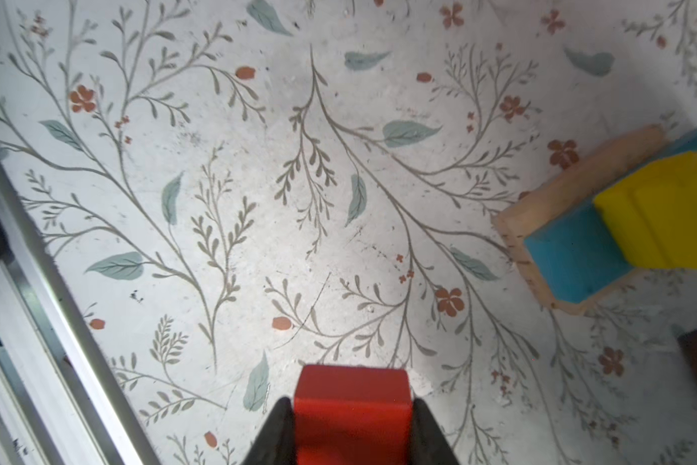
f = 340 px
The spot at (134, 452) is 0 cm above the table.
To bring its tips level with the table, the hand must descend 9 cm.
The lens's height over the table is 19 cm.
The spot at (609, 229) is 4 cm above the table.
